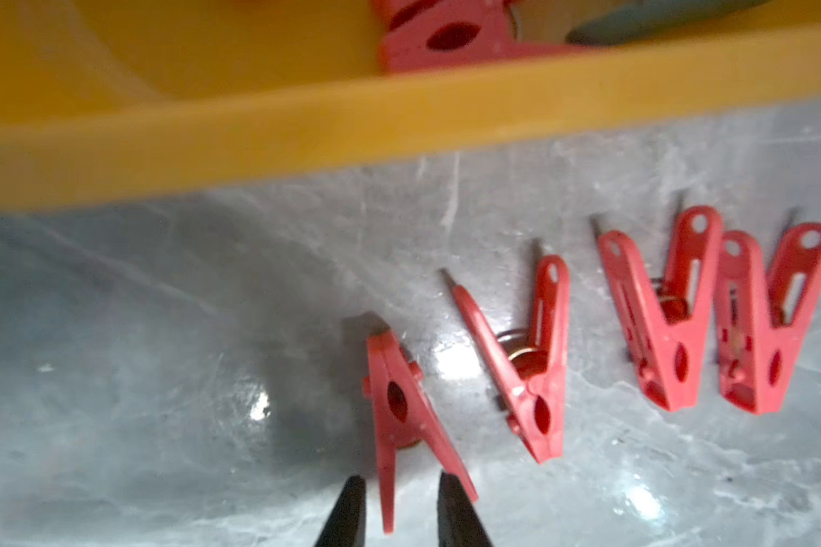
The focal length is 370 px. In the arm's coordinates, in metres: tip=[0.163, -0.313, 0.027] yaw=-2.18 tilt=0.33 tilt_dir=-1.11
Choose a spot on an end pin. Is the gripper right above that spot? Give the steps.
End pin: pixel (395, 405)
Where the gripper would land: (400, 453)
Gap right in the image ~ -0.002 m
Gap up in the image ~ 0.019 m
Image right, in the arm's axes = (cos(yaw), sin(yaw)) = (cos(-2.18), sin(-2.18)) = (-0.572, -0.820)
Image up, in the arm's axes = (-sin(yaw), cos(yaw)) = (0.820, -0.572)
Move = gap right * image right + gap up * image up = -0.002 * (-0.572, -0.820) + 0.019 * (0.820, -0.572) = (0.017, -0.009) m
New position = tip + move = (0.163, -0.313) + (0.017, -0.009) = (0.180, -0.322) m
Distance to move = sqrt(0.017**2 + (-0.009)**2) = 0.019 m
Lined up (within 0.02 m)? 0.019 < 0.02, so yes
